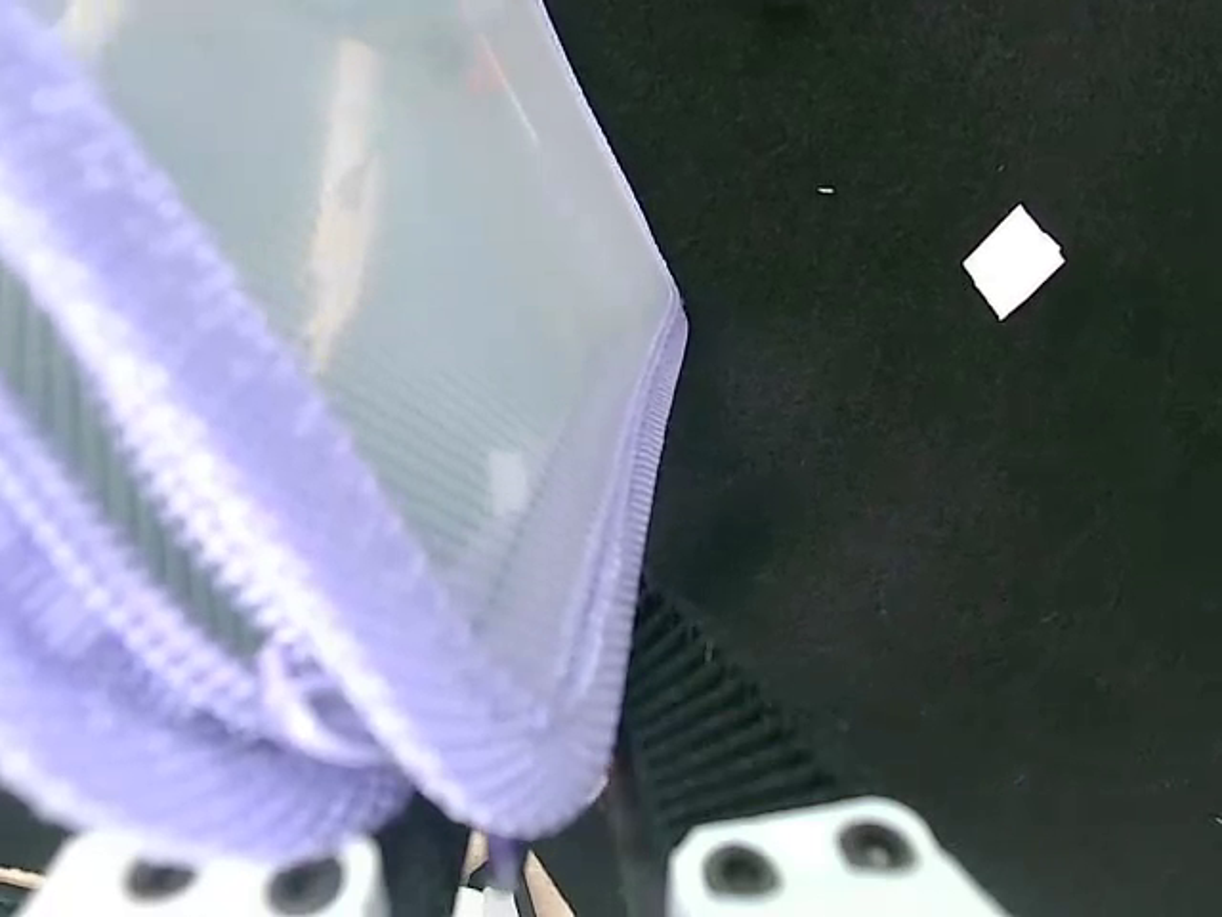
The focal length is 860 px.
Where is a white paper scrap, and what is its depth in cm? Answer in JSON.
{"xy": [1012, 260], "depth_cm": 25.1}
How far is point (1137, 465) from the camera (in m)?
0.264
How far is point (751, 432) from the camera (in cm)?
25.9
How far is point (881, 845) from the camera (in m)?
0.074
